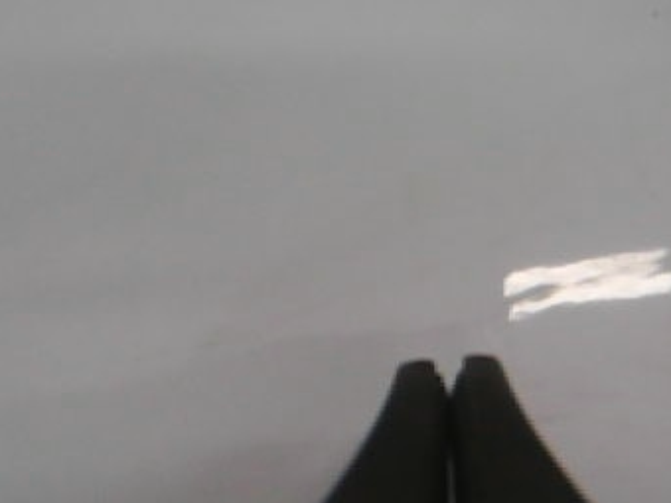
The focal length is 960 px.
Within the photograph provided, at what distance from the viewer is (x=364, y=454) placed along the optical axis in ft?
0.305

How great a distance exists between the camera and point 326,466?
0.167m

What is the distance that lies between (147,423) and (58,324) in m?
0.023

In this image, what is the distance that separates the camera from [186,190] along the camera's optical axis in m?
0.165

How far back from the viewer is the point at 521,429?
9.5 cm

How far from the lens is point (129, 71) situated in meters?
0.162

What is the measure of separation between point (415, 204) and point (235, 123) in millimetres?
33

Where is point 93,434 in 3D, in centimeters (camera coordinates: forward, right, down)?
(17.5, -4.1, 3.1)

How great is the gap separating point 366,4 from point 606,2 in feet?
0.131

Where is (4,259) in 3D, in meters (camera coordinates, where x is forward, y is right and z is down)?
(0.170, -0.054, 0.001)

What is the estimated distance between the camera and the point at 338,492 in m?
0.087

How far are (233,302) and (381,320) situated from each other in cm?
2.6

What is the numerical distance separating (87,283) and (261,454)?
41 mm

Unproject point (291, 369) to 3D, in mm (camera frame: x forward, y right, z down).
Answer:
(172, -7, 20)

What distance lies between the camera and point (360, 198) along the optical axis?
0.533ft

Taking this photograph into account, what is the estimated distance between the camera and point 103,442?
17.4cm

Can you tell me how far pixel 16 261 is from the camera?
6.67 inches
